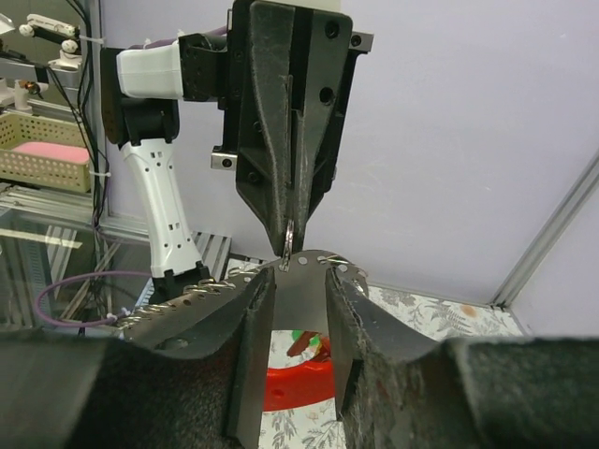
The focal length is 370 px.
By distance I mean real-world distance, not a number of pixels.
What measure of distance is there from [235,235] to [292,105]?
71.2 centimetres

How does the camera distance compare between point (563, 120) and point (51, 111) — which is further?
point (51, 111)

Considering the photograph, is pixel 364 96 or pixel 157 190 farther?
pixel 364 96

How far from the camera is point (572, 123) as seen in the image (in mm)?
726

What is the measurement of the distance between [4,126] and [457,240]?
1.193 metres

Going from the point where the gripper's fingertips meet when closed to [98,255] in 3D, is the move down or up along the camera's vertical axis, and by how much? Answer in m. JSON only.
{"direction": "down", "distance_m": 0.037}

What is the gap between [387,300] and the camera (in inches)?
32.85

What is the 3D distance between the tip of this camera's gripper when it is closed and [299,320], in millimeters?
28

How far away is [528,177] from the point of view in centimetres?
79.0

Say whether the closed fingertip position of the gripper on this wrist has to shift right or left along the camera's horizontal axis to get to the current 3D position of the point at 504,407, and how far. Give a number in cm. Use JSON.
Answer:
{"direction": "right", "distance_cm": 1.8}

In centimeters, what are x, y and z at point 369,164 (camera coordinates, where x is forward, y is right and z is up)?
(77.7, 14.1, 13.7)

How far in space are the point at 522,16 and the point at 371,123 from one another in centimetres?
31.0

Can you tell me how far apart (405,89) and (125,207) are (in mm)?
651

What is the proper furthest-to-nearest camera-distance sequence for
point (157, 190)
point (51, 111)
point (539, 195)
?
point (51, 111) → point (539, 195) → point (157, 190)

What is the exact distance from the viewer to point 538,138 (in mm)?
743

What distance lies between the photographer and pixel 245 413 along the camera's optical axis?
0.072 meters

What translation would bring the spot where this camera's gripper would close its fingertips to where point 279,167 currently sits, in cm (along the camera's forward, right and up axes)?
(2.2, -1.0, 4.7)

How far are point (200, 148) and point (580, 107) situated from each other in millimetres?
761

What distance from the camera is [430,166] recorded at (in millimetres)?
778

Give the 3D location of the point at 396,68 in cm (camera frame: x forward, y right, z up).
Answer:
(67.6, 17.3, 29.7)

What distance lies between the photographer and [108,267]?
72.4 cm

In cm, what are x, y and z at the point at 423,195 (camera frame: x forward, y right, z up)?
(81.6, 26.9, 7.5)

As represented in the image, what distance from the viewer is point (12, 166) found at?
2.754 ft

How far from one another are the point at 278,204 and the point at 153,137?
411mm

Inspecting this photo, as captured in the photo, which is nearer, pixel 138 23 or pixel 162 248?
pixel 162 248

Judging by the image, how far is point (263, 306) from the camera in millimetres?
107

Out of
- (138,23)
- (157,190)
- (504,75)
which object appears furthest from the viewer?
(504,75)
